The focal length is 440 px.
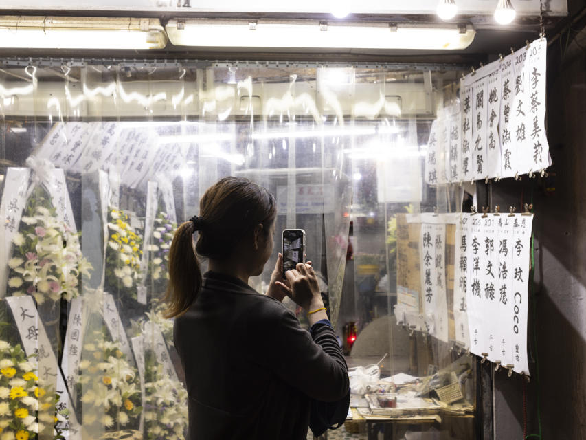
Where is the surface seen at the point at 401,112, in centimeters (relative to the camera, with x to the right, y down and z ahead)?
(84, -84, 344)

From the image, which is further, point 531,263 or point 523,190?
point 523,190

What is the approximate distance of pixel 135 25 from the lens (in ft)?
9.38

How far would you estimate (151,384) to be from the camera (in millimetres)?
3298

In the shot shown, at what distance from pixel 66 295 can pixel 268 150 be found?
184 cm

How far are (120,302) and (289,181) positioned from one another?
1.56m

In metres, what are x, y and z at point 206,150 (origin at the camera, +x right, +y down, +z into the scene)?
(-0.65, -0.53, 3.35)

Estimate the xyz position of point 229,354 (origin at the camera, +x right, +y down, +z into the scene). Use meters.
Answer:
(-0.21, 0.43, 1.43)

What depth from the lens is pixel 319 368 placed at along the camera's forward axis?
1.41 meters

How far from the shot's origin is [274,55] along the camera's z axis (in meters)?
3.38

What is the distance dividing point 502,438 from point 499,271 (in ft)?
4.50

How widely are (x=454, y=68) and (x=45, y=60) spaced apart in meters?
3.15

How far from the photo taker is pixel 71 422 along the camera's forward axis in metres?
3.28

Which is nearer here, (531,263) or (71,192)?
(531,263)

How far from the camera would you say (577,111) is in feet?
10.6

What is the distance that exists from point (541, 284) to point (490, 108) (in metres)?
1.38

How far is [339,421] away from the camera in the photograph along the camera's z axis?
5.39 ft

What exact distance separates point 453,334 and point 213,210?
253 centimetres

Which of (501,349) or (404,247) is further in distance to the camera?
(404,247)

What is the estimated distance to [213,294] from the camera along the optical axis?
1517mm

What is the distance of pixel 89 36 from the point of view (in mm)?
2945
